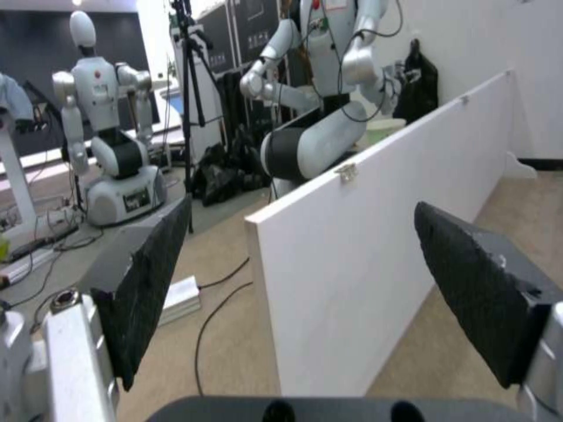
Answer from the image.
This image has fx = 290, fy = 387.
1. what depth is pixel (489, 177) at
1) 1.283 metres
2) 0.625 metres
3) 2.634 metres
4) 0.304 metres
1
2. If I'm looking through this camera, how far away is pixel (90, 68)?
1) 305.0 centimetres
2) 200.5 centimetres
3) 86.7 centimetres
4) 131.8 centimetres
2
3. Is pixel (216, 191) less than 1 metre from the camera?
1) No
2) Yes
1
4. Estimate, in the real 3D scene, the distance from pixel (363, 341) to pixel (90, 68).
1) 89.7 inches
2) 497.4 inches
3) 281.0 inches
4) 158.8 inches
1
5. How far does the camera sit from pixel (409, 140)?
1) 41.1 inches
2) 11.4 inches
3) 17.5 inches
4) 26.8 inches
4
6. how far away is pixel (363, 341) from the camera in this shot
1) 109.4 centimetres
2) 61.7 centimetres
2
